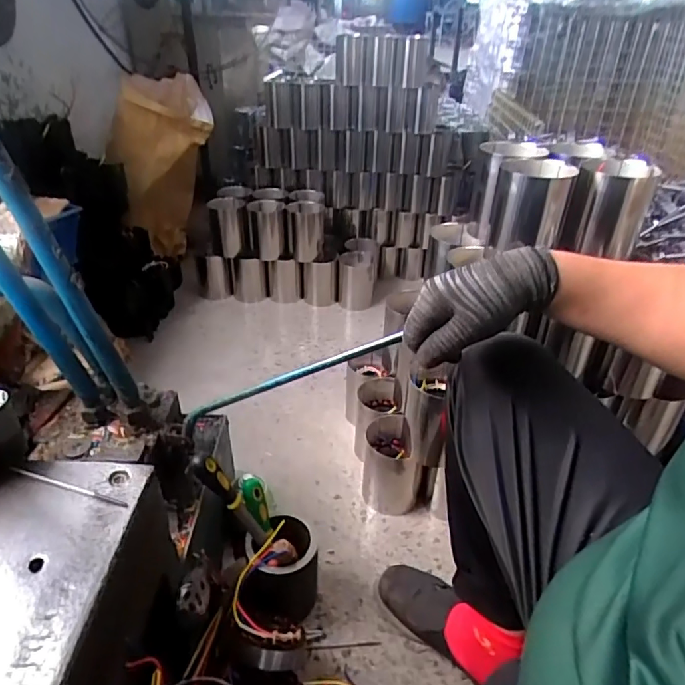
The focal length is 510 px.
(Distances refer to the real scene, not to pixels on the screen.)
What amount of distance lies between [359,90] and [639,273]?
4.615 ft

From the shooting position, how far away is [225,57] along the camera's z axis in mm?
2425

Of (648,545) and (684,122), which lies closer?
(648,545)

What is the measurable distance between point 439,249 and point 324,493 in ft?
1.794

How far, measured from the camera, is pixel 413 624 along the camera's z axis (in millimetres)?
777

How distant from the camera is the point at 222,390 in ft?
4.374

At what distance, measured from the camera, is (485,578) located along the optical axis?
0.677 metres

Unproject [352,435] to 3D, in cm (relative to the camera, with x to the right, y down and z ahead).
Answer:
(2.5, 22.2, 122.8)

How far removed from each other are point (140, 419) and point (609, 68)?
7.325ft

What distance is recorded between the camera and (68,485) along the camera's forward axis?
510mm

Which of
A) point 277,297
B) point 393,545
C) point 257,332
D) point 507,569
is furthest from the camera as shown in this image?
point 277,297

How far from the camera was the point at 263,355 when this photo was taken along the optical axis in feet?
4.781

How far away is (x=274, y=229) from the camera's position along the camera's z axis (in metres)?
1.706

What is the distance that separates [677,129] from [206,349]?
208.4cm

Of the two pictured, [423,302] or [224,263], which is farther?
[224,263]

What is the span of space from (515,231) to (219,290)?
113.4 centimetres

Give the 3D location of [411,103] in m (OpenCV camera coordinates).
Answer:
(0.221, -0.767, 1.648)

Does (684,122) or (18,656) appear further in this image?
(684,122)

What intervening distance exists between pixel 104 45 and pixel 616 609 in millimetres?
2115

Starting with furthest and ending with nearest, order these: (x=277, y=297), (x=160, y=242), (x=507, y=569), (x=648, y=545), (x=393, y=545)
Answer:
(x=160, y=242)
(x=277, y=297)
(x=393, y=545)
(x=507, y=569)
(x=648, y=545)

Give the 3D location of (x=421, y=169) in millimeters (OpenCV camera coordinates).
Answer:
(263, -579, 1717)

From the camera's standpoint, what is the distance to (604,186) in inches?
32.06

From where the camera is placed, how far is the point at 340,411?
1.304 meters
